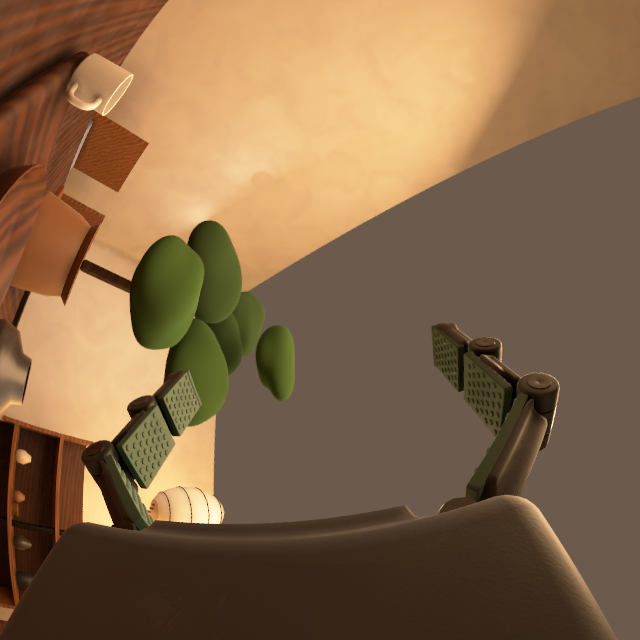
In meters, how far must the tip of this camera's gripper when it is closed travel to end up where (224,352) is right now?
0.934

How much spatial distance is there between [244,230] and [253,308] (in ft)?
6.253

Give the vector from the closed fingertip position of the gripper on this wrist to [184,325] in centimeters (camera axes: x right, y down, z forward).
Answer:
(-31.6, -1.4, 52.3)

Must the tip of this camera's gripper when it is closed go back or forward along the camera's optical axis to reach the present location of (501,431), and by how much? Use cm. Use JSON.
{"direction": "back", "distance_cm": 9.6}

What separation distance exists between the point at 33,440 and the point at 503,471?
2.880 meters

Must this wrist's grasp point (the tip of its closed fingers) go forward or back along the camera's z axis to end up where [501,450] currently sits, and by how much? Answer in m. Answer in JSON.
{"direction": "back", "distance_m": 0.102}

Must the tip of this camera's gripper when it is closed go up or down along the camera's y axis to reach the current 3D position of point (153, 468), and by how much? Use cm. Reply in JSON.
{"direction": "down", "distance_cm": 3.8}

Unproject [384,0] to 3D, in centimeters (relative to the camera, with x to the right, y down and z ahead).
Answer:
(38.1, -188.6, 110.5)

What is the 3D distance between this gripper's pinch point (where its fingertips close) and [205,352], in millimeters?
783

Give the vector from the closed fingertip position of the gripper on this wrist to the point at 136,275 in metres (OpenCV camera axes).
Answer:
(-0.409, -0.128, 0.446)

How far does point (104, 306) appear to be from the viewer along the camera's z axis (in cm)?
262.1

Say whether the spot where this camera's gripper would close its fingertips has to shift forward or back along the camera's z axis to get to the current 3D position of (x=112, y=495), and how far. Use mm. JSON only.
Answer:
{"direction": "back", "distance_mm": 97}

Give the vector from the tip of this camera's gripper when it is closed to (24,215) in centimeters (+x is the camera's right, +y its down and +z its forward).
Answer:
(-45.6, -19.0, 14.0)

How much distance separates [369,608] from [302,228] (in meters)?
2.995

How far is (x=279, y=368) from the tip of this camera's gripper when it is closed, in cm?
83.8

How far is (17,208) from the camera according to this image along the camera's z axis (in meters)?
0.288

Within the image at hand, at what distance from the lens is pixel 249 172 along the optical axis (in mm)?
2270

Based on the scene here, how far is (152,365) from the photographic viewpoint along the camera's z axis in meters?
2.877

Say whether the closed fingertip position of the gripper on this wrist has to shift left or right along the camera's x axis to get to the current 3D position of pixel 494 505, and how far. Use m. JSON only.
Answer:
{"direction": "right", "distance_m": 0.032}

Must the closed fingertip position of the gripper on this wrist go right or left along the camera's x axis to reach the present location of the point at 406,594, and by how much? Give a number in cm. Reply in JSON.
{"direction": "right", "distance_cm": 1.6}
